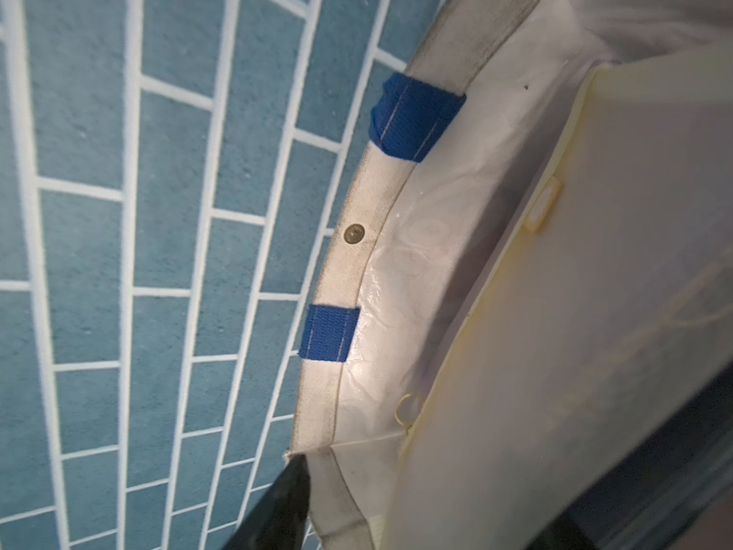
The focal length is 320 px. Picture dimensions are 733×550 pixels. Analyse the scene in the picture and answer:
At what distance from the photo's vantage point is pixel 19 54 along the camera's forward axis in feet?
0.536

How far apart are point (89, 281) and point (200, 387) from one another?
0.122 metres

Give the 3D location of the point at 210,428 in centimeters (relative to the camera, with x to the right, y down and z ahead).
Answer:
(-15.1, 14.0, 33.3)

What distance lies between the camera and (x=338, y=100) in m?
0.226

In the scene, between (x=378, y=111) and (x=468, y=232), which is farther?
(x=468, y=232)

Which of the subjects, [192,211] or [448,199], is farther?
[192,211]

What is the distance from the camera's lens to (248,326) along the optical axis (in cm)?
28.9

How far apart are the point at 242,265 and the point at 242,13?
0.486ft

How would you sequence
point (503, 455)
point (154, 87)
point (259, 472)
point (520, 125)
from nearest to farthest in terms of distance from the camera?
1. point (503, 455)
2. point (520, 125)
3. point (154, 87)
4. point (259, 472)

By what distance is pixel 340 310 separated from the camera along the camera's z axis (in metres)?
0.227

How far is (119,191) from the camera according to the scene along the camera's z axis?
0.204 metres

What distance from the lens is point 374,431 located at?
251mm

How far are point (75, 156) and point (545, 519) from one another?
0.252 meters

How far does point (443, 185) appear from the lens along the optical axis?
190mm

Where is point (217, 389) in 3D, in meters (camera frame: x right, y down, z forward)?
(-0.134, 0.098, 0.311)

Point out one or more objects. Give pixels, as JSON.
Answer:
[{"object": "pale yellow zipper", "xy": [543, 205]}]

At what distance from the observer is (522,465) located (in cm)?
9.5

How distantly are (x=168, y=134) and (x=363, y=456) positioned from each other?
23.0 centimetres
